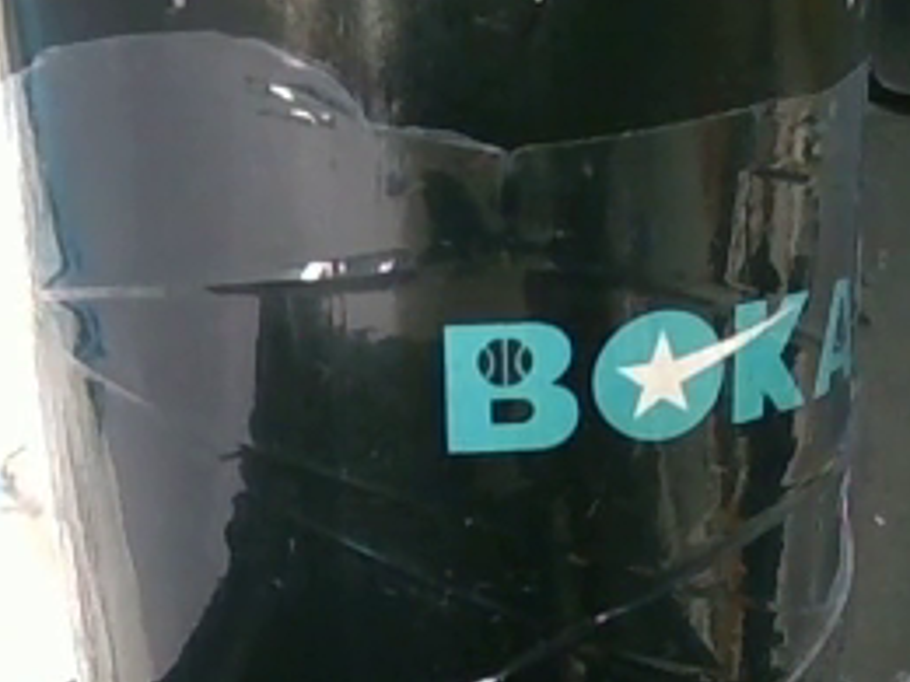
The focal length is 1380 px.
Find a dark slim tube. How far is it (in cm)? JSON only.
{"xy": [446, 225], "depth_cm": 7.8}
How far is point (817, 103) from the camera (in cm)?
8.6
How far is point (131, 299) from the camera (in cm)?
8.5
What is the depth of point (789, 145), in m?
0.085
